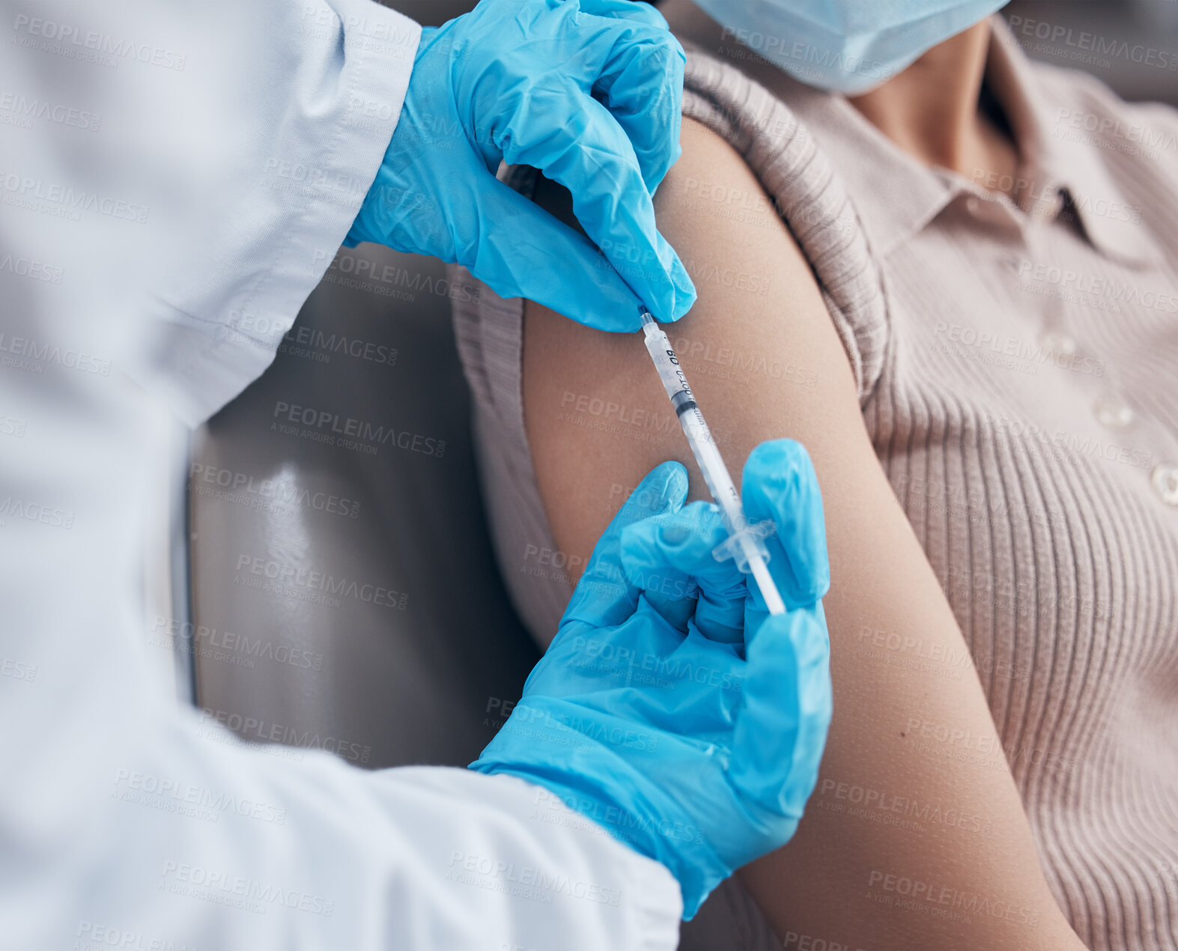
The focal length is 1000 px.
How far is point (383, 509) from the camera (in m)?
0.44
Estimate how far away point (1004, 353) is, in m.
0.43
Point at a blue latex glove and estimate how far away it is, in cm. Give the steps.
Location: (687, 680)
Endpoints: (637, 850), (761, 447)
Apparent size = sqrt((761 - 637)^2 + (850 - 447)^2) = 422 px
Real size ≈ 13.9 cm
Depth = focal length * real size / apparent size = 1000 * 13.9 / 422 = 32.9 cm
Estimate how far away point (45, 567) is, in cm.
27.5
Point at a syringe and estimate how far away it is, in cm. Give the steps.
Location: (713, 470)
Endpoints: (645, 310), (776, 612)
Apparent size = sqrt((776 - 645)^2 + (612 - 310)^2) = 329 px
Real size ≈ 11.1 cm
Depth = focal length * real size / apparent size = 1000 * 11.1 / 329 = 33.7 cm
